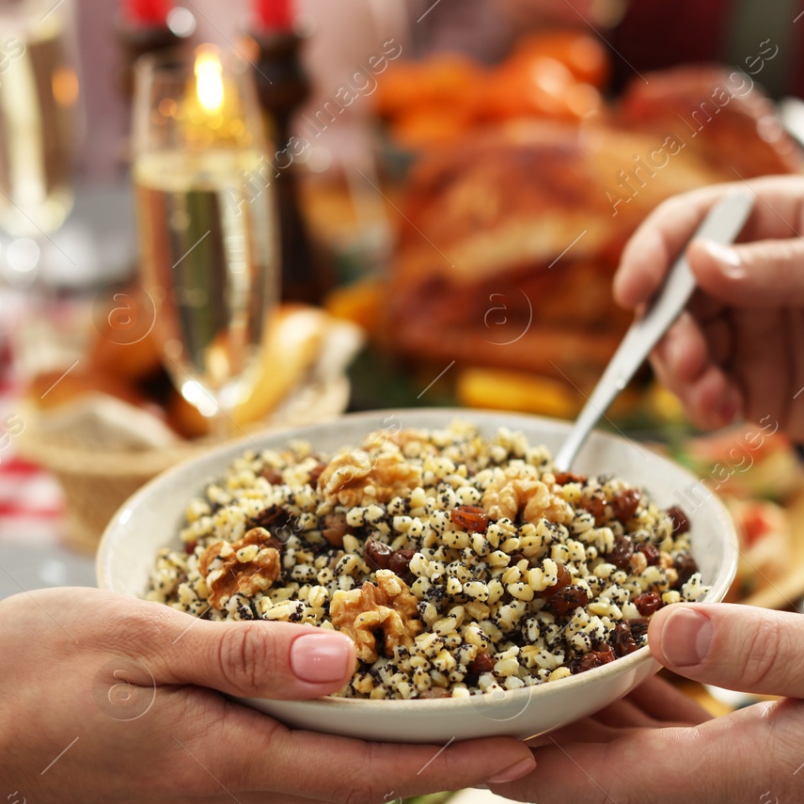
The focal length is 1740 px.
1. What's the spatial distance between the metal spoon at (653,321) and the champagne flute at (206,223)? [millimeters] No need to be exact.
186 mm
